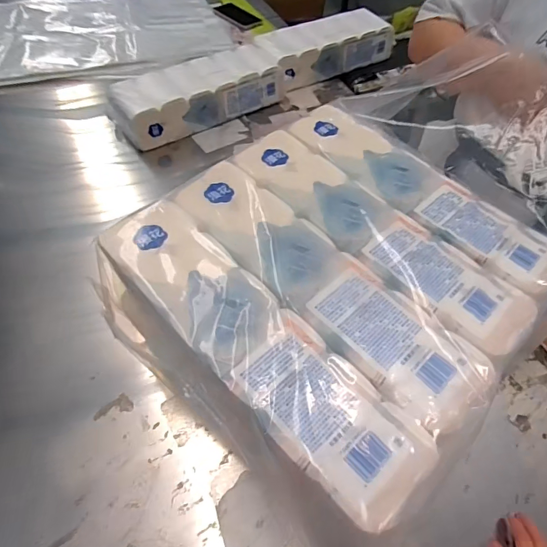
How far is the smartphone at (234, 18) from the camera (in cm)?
121.7
